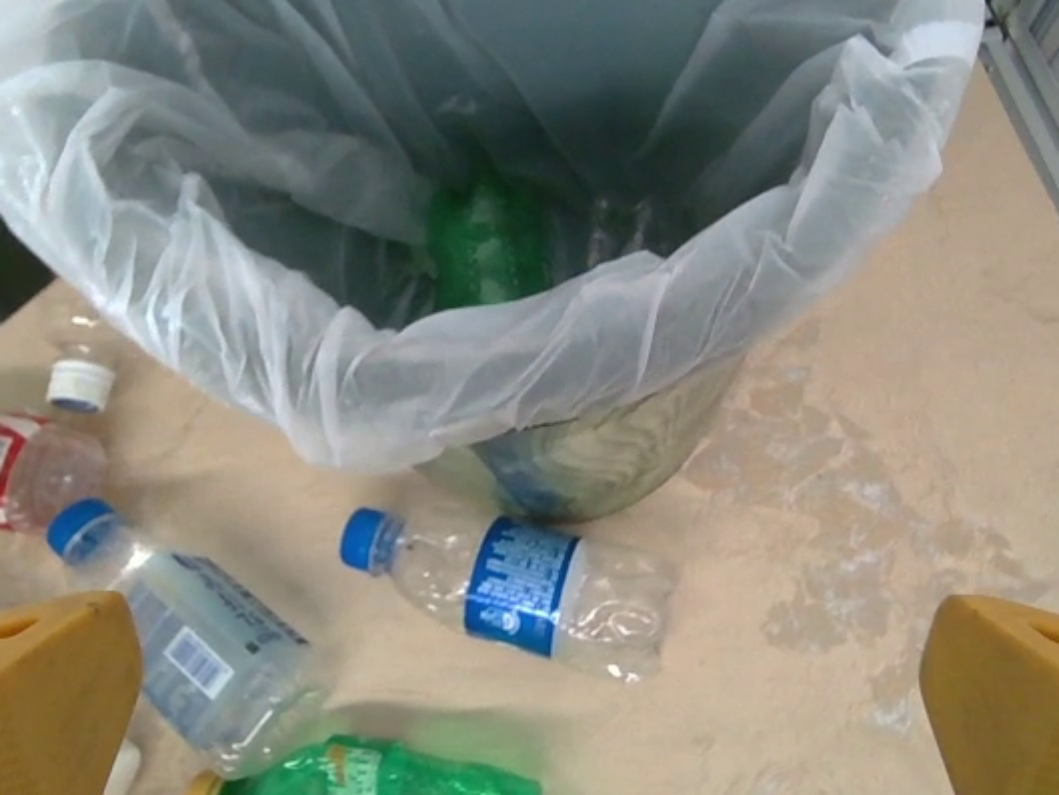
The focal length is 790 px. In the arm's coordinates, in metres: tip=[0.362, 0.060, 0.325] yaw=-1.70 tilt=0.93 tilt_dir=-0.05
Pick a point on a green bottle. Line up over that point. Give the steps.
Green bottle: at (349, 783)
Going straight down, the gripper lands at: (604, 706)
Gap right in the picture ≈ -0.112 m
Gap up in the picture ≈ -0.032 m
Picture right, in the arm's axes = (cos(yaw), sin(yaw)) = (cos(-1.70), sin(-1.70)) = (-0.129, -0.992)
Picture up, in the arm's axes = (-sin(yaw), cos(yaw)) = (0.992, -0.129)
Move = gap right × picture right + gap up × picture up = -0.112 × (-0.129, -0.992) + (-0.032) × (0.992, -0.129) = (-0.017, 0.115) m
New position = tip + move = (0.362, 0.060) + (-0.017, 0.115) = (0.345, 0.175) m
Distance to move = √((-0.017)² + 0.115²) = 0.116 m
Lined up before moving (within 0.02 m)? 0.116 ≥ 0.02, so no
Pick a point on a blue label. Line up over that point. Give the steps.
Blue label: at (521, 563)
Going straight down, the gripper lands at: (604, 706)
Gap right in the picture ≈ -0.032 m
Gap up in the picture ≈ 0.056 m
Picture right, in the arm's axes = (cos(yaw), sin(yaw)) = (cos(-1.70), sin(-1.70)) = (-0.129, -0.992)
Picture up, in the arm's axes = (-sin(yaw), cos(yaw)) = (0.992, -0.129)
Move = gap right × picture right + gap up × picture up = -0.032 × (-0.129, -0.992) + 0.056 × (0.992, -0.129) = (0.060, 0.025) m
New position = tip + move = (0.362, 0.060) + (0.060, 0.025) = (0.422, 0.085) m
Distance to move = √(0.060² + 0.025²) = 0.065 m
Lined up before moving (within 0.02 m)? 0.065 ≥ 0.02, so no
